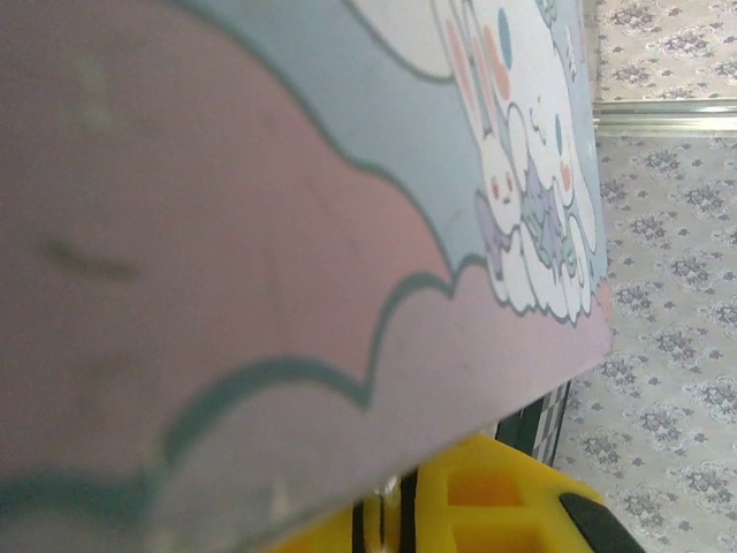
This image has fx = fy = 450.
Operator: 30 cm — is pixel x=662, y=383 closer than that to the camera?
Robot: No.
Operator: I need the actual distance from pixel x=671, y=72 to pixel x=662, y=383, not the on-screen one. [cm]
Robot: Roughly 45.4 cm in a straight line.
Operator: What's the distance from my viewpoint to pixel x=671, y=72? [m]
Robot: Approximately 0.657 m.
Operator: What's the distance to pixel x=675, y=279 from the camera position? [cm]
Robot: Roughly 67.0 cm from the viewpoint.
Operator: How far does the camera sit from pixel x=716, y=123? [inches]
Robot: The depth is 27.2 in.
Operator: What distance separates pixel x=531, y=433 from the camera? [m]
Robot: 0.465 m from the camera.
